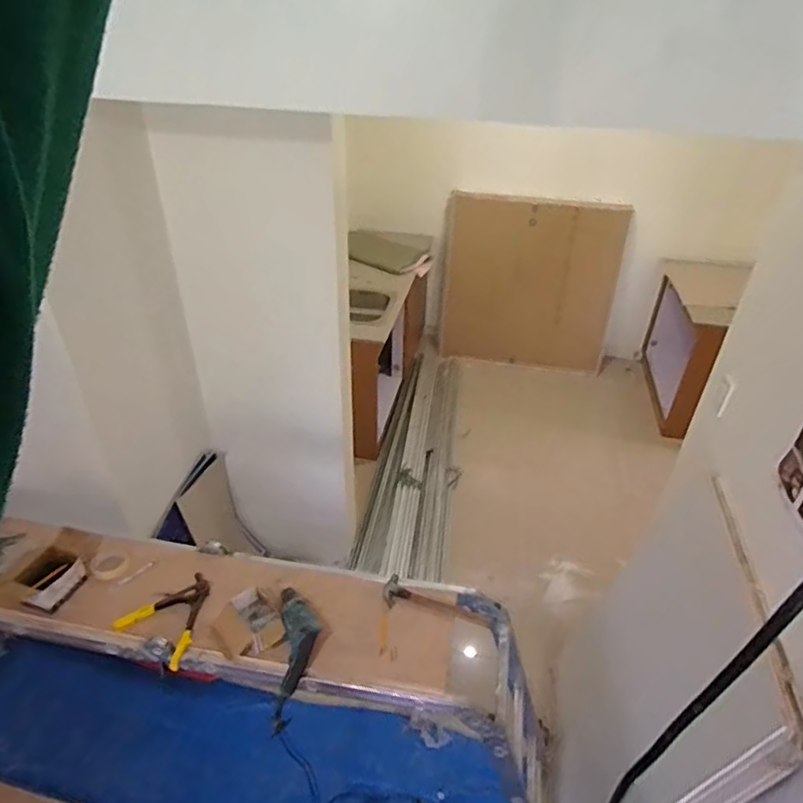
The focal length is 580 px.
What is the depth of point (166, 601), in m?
1.60
